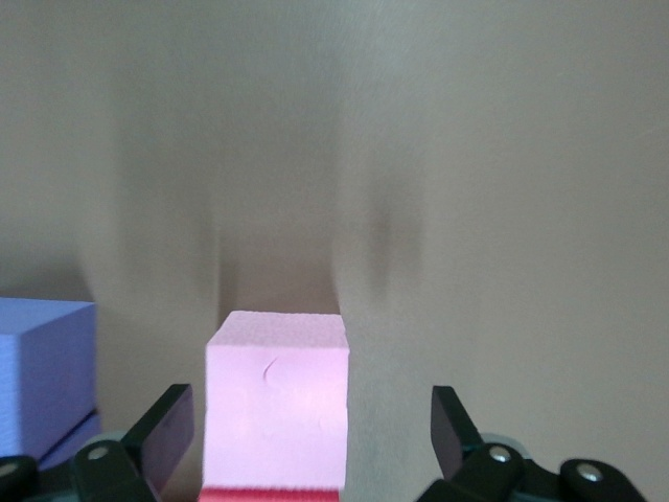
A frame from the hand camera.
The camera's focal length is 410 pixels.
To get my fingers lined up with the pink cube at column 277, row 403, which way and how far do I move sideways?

Something like 1.2 centimetres to the left.

